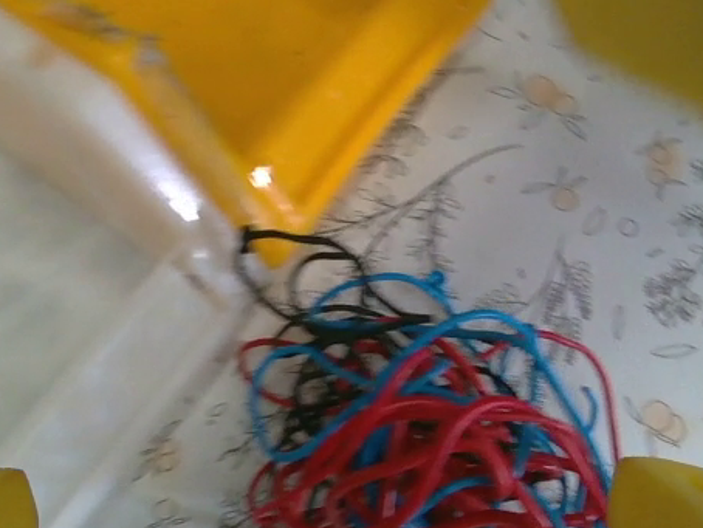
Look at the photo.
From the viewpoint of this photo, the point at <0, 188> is 19 cm away.
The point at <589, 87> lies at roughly 22 cm from the camera.
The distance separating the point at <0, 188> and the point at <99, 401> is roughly 9 cm.
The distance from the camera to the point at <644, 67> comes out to 7 cm.
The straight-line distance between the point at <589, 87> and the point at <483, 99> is 4 cm.
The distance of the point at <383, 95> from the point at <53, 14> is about 9 cm.
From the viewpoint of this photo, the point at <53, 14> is 12 cm away.
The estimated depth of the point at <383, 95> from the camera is 18 cm.
